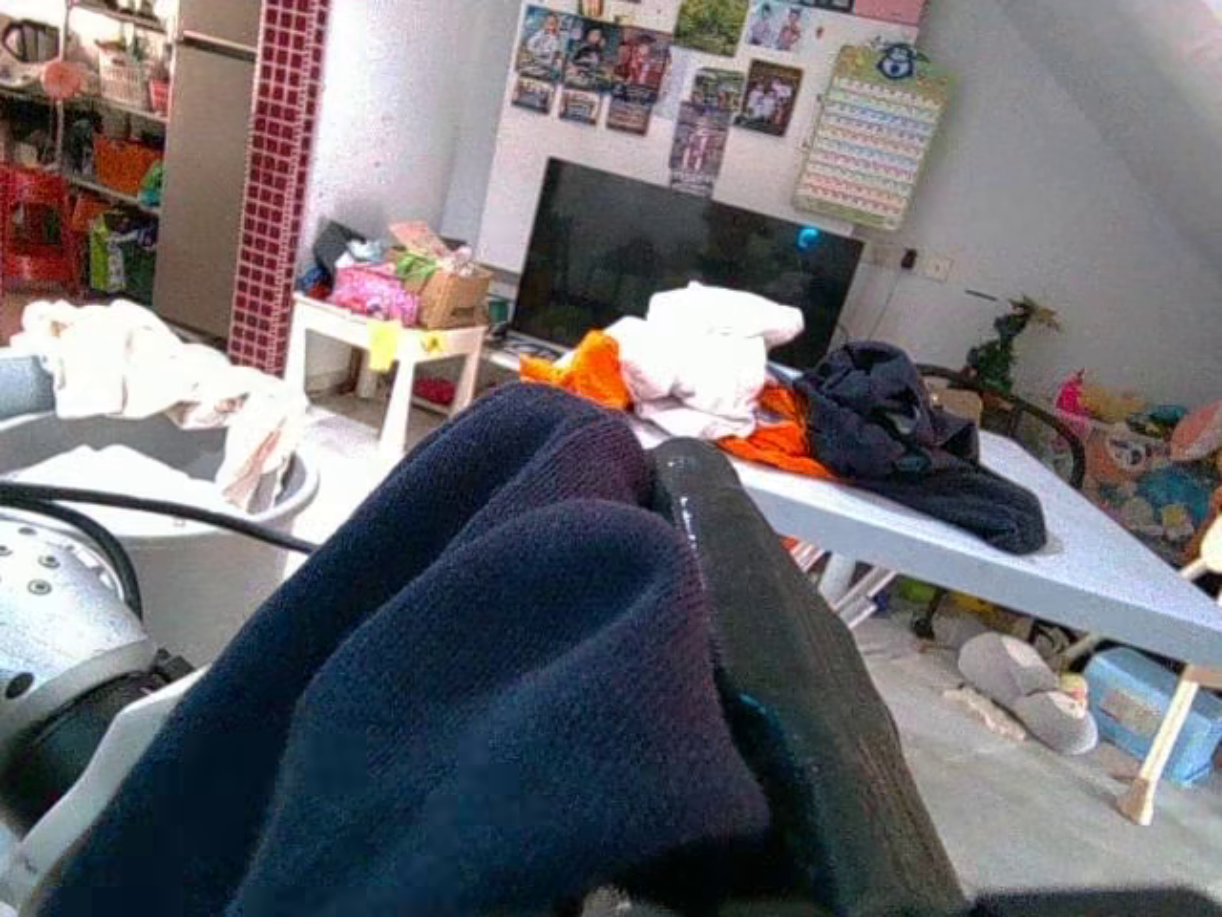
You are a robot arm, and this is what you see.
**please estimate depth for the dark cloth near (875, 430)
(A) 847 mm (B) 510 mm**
(A)

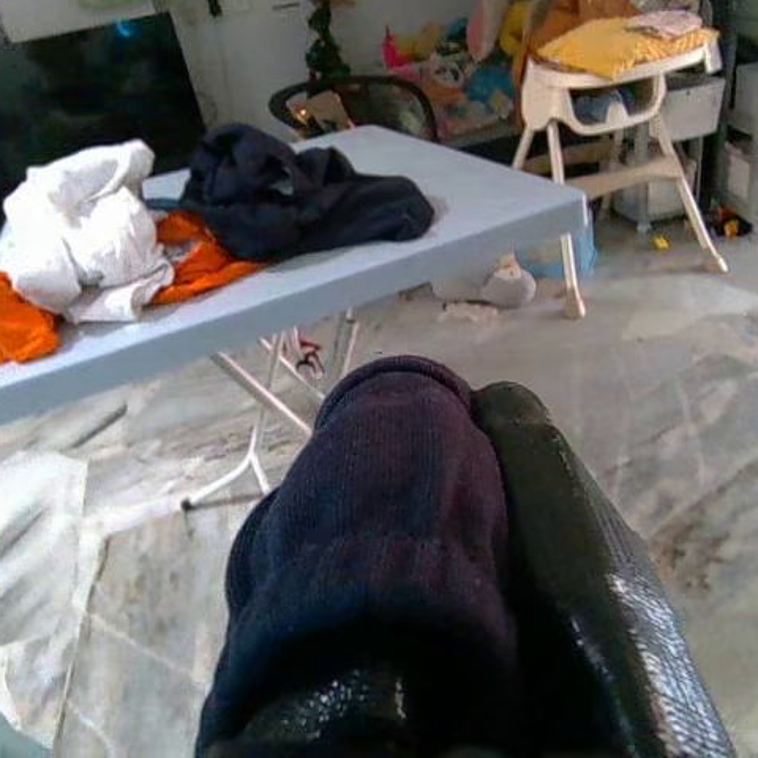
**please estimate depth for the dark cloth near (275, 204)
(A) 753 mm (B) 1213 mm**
(A)

